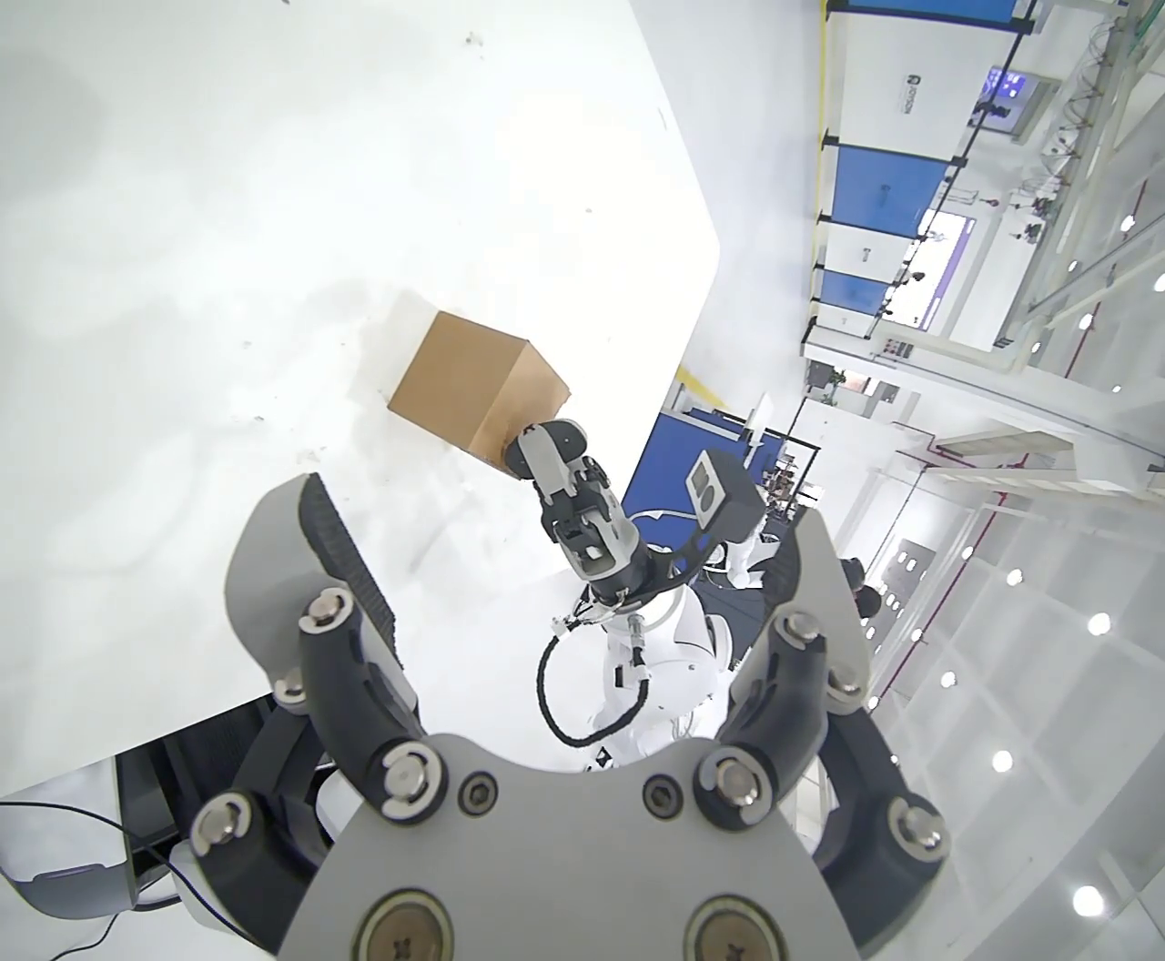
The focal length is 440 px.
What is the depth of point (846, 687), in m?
0.07
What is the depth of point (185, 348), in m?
0.19
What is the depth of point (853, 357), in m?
6.13
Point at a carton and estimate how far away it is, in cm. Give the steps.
Location: (460, 381)
Edge pixels: (415, 352), (541, 421)
Size in pixels = √((541 − 415)² + (421 − 352)²) = 144 px
Real size ≈ 10.1 cm
Depth = focal length × real size ÷ size in pixels = 440 × 10.1 ÷ 144 = 30.9 cm
